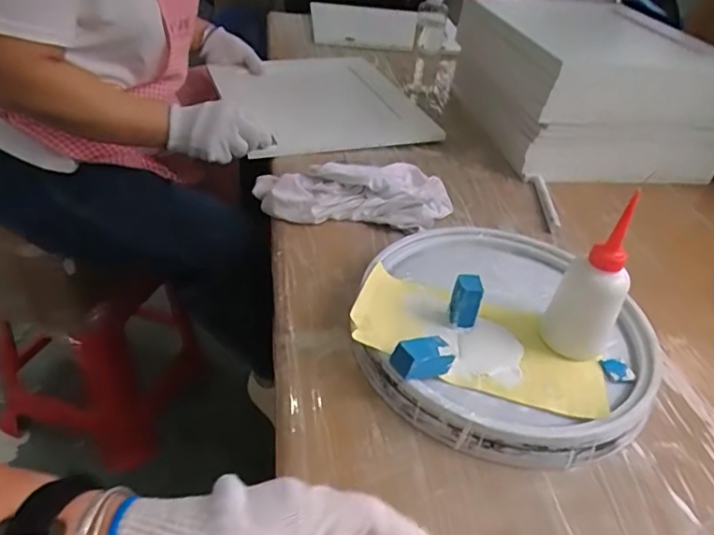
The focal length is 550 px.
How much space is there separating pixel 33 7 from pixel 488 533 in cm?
69.2

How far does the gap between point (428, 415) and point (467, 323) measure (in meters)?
0.11

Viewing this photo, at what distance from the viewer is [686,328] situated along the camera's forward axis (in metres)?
0.63

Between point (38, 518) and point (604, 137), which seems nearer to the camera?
point (38, 518)

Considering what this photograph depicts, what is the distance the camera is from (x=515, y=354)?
1.729 feet

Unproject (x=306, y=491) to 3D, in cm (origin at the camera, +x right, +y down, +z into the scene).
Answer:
(-2.7, 11.8, 29.1)

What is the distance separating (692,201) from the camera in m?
0.89

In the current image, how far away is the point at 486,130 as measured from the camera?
1029 mm

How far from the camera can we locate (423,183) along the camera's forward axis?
0.76 meters

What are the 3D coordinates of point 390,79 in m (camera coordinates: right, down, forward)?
(0.076, -0.423, 1.243)

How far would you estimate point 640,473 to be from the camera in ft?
1.50

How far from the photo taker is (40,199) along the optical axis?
2.830 ft

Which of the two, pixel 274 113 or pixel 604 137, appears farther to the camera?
pixel 274 113

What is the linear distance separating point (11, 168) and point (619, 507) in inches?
35.94

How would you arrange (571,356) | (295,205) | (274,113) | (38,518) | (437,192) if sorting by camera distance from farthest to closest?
(274,113) → (437,192) → (295,205) → (571,356) → (38,518)

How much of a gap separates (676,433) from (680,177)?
1.810 feet

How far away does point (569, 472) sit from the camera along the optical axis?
1.490 feet

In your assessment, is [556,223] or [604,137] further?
[604,137]

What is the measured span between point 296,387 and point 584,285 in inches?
10.86

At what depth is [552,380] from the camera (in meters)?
0.51

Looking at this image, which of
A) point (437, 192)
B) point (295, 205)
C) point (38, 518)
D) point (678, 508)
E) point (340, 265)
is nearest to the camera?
point (38, 518)

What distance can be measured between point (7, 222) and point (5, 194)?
0.175ft

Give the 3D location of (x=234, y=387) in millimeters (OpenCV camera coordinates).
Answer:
(-289, 283, 1301)
